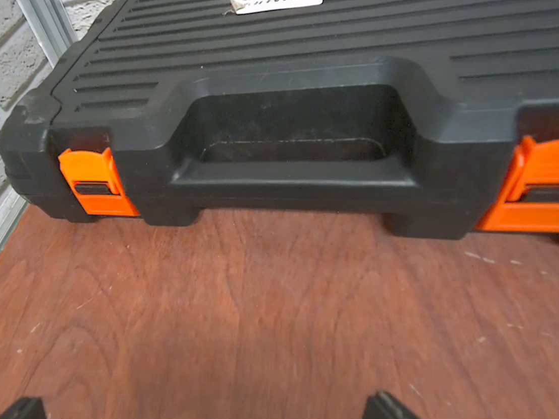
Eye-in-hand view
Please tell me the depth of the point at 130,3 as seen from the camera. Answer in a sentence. The camera is separated from the point at 130,3 by 267 millimetres.
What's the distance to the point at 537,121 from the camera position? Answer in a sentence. The point at 537,121 appears at a camera distance of 146 millimetres.
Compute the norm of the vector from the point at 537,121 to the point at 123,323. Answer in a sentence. In the real scene, the point at 537,121 and the point at 123,323 are separated by 205 millimetres, point to point.
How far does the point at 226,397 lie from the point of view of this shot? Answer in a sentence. The distance from the camera to the point at 226,397 comes out to 157 millimetres.
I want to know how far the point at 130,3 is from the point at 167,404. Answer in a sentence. The distance of the point at 130,3 from the point at 167,404 is about 286 millimetres.
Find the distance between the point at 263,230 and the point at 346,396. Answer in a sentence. Measured point to point, the point at 263,230 and the point at 346,396 are 93 millimetres apart.
